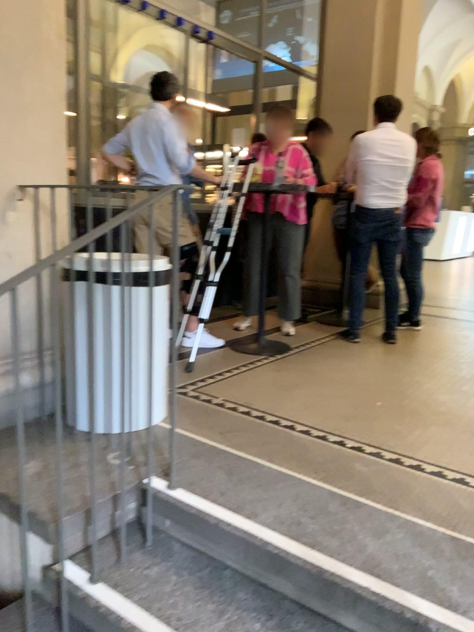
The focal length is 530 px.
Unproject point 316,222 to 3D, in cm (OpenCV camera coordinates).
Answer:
(73, -86, 495)

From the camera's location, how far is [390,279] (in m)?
4.14

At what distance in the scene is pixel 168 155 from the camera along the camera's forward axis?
3.36 meters

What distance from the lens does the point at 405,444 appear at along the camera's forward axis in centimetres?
221

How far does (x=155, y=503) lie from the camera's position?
175 cm

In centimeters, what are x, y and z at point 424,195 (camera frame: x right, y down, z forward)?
(153, -97, 433)

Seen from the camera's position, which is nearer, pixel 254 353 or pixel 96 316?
pixel 96 316

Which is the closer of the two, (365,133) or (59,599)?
(59,599)

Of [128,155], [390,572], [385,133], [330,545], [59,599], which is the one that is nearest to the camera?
[390,572]

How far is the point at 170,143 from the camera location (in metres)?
3.35

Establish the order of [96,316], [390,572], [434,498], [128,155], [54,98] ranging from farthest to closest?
1. [128,155]
2. [54,98]
3. [96,316]
4. [434,498]
5. [390,572]

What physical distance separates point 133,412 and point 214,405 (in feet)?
1.61

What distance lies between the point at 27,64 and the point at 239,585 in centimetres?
211

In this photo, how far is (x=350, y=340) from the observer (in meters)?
3.96

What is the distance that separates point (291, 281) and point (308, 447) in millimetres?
2143

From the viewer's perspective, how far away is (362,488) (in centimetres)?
183

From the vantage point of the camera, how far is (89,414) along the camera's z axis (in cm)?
215

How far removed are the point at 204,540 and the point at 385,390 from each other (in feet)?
5.07

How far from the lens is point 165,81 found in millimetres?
3500

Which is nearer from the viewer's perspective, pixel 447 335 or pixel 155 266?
pixel 155 266

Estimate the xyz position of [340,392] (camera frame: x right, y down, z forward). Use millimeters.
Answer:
(548, 418, 2824)

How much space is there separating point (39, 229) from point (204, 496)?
1.37m

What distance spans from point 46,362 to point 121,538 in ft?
2.81
